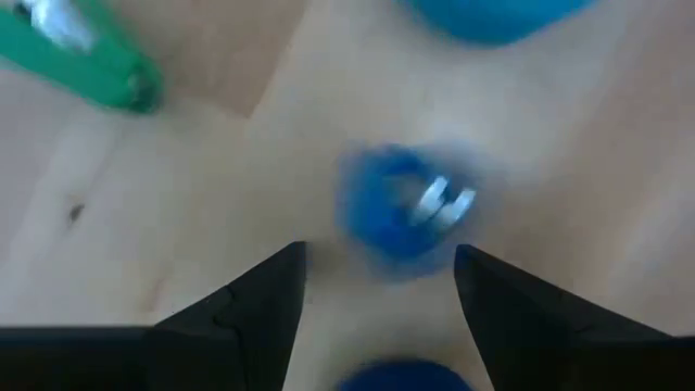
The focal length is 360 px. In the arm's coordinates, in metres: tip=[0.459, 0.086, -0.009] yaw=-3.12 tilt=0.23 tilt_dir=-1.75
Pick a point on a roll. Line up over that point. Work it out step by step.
Roll: at (489, 16)
Where the gripper would land: (382, 258)
Error right in the picture ≈ 0.023 m
Error up in the picture ≈ 0.065 m
Picture right, in the arm's axes = (cos(yaw), sin(yaw)) = (cos(-3.12), sin(-3.12)) = (-1.000, -0.022)
Picture up, in the arm's axes = (-sin(yaw), cos(yaw)) = (0.022, -1.000)
Move = error right × picture right + error up × picture up = 0.023 × (-1.000, -0.022) + 0.065 × (0.022, -1.000) = (-0.022, -0.066) m
Target = tip + move = (0.459, 0.086) + (-0.022, -0.066) = (0.437, 0.020) m
Distance to move = √((-0.022)² + (-0.066)²) = 0.070 m
Already lined up (within 0.02 m)? 0.070 ≥ 0.02, so no
